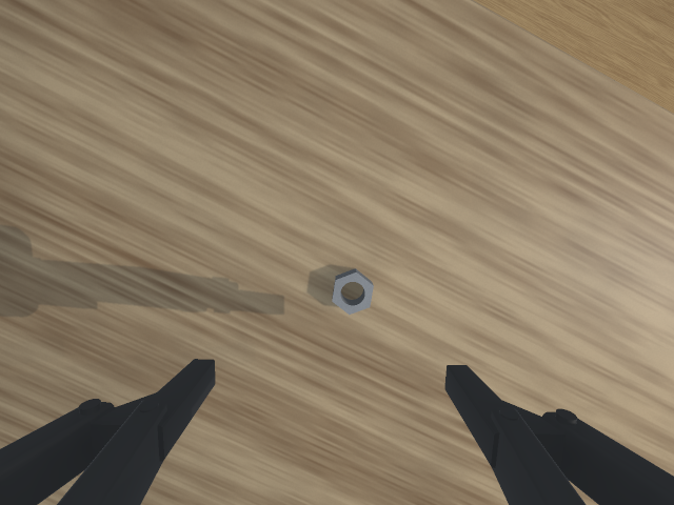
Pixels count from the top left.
The surface at (371, 59) has a depth from the camera of 15.0 cm.
The surface at (434, 115) has a depth from the camera of 15.3 cm.
The nut seen at (356, 302) has a depth from the camera of 16.1 cm.
The surface at (275, 250) has a depth from the camera of 16.3 cm.
The surface at (621, 259) has a depth from the camera of 16.3 cm.
The surface at (1, 392) has a depth from the camera of 17.6 cm.
The distance separating the surface at (434, 115) and the nut seen at (356, 302) is roughly 10.1 cm.
The estimated depth of the surface at (392, 258) from the camera is 16.3 cm.
